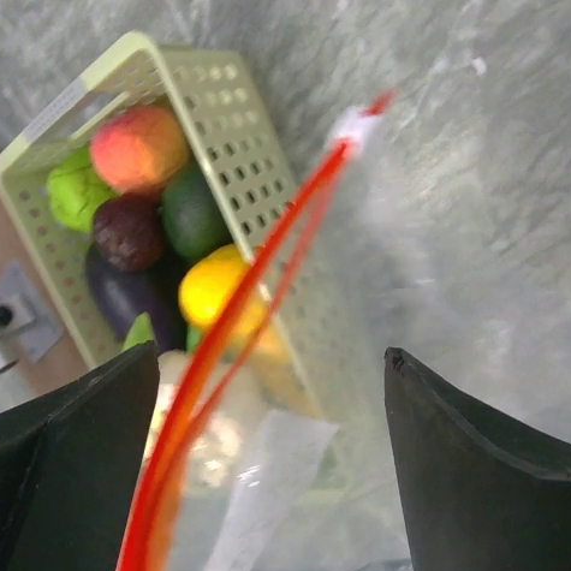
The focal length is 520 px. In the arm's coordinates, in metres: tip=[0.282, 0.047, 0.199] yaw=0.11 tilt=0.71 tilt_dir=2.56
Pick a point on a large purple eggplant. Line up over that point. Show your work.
Large purple eggplant: pixel (128, 293)
Going straight down, the gripper lands at: (467, 200)
Gap right in the image ≈ -0.213 m
Gap up in the image ≈ -0.085 m
Image right, in the arm's axes = (cos(yaw), sin(yaw)) = (cos(0.11), sin(0.11)) = (0.994, 0.110)
Image up, in the arm's axes = (-sin(yaw), cos(yaw)) = (-0.110, 0.994)
Move = gap right × image right + gap up × image up = -0.213 × (0.994, 0.110) + (-0.085) × (-0.110, 0.994) = (-0.202, -0.108) m
New position = tip + move = (0.282, 0.047) + (-0.202, -0.108) = (0.080, -0.061) m
Length of the move = √((-0.202)² + (-0.108)²) = 0.229 m
Lined up already (within 0.02 m)? 0.229 ≥ 0.02, so no
